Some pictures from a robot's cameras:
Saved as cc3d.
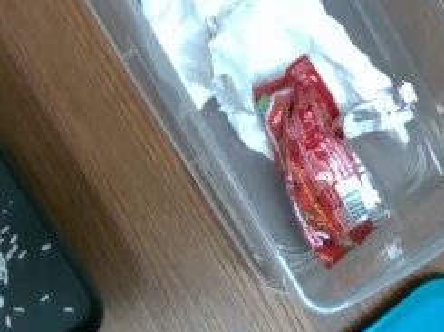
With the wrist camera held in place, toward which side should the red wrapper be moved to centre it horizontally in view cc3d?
Left
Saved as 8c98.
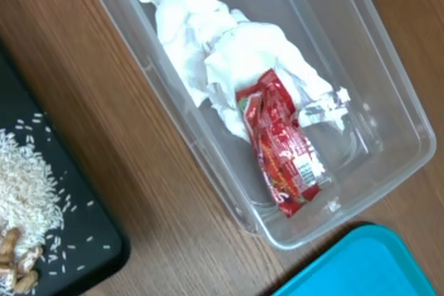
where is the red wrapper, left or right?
Right
